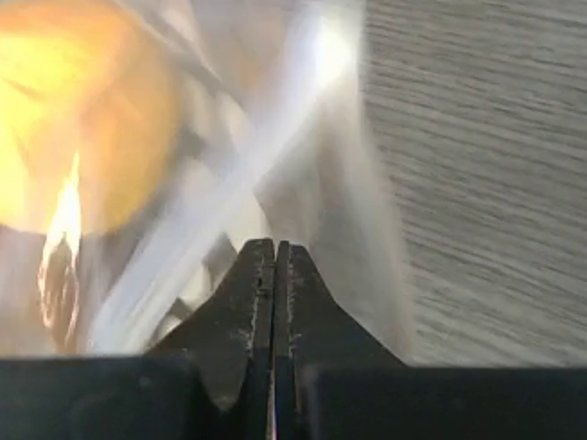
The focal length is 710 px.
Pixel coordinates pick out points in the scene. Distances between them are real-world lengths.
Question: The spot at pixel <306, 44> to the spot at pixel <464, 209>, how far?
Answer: Approximately 55 mm

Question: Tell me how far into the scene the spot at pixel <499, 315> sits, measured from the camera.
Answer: Approximately 162 mm

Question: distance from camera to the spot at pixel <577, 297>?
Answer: Approximately 151 mm

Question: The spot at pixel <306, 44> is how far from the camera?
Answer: Approximately 169 mm

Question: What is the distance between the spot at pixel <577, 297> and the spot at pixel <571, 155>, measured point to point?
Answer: Approximately 31 mm

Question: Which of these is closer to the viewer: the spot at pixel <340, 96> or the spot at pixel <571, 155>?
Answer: The spot at pixel <571, 155>

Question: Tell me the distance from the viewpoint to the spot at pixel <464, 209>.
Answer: Approximately 160 mm

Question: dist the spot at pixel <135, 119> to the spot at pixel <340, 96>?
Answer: Approximately 53 mm

